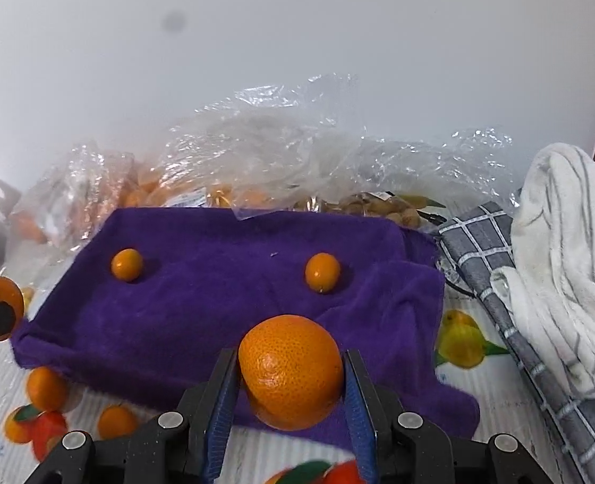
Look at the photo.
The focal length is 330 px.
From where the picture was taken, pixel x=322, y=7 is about 31.8 cm away.
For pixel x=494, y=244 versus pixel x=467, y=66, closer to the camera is pixel x=494, y=244.
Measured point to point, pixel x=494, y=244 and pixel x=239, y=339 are 26.4 cm apart.
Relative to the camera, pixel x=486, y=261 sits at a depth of 28.2 cm.
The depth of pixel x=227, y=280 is 30.9 cm.
